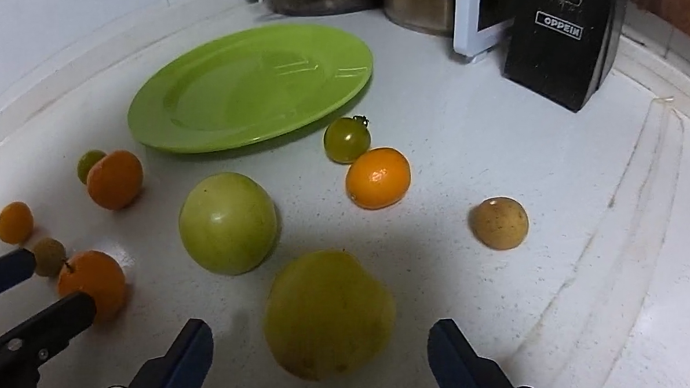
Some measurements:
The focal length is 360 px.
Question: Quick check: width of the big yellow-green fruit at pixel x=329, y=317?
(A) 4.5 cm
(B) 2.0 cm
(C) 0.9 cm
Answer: (A)

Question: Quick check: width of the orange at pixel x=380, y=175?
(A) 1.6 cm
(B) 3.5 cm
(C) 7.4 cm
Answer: (B)

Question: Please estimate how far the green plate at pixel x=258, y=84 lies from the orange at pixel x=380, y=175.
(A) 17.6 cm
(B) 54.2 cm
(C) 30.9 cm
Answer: (A)

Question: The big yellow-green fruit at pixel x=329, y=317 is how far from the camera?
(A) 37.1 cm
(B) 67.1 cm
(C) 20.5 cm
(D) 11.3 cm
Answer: (D)

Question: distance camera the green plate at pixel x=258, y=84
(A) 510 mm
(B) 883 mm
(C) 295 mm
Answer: (C)

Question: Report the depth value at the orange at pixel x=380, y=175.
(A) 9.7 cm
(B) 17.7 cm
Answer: (B)

